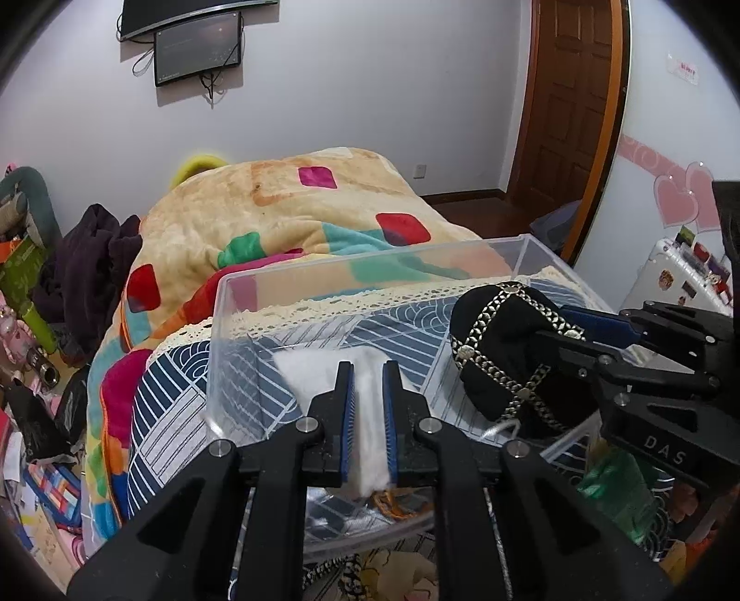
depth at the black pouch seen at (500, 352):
5.7 inches.
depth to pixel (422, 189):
70.4 inches.
